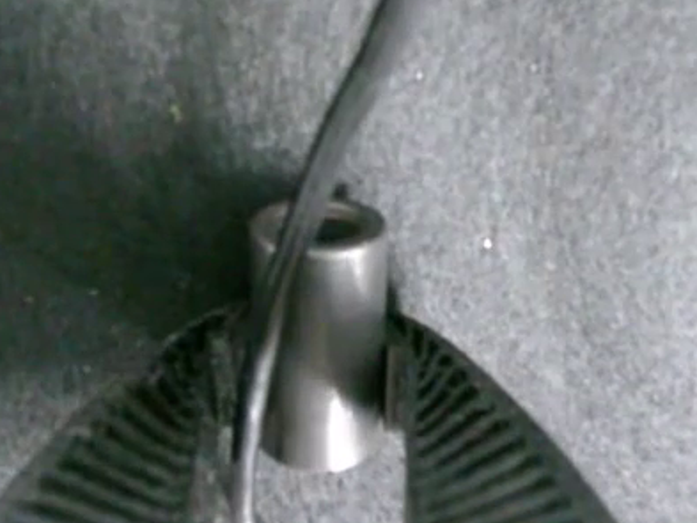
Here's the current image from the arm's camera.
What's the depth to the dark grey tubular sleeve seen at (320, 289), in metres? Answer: about 0.104 metres
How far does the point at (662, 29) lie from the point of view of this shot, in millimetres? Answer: about 99 millimetres
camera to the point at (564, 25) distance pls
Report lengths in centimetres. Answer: about 9.9 centimetres
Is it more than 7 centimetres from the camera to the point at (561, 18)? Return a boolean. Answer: true
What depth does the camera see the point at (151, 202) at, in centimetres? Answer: about 11.1 centimetres
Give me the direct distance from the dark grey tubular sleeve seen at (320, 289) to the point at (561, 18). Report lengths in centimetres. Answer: about 4.6 centimetres
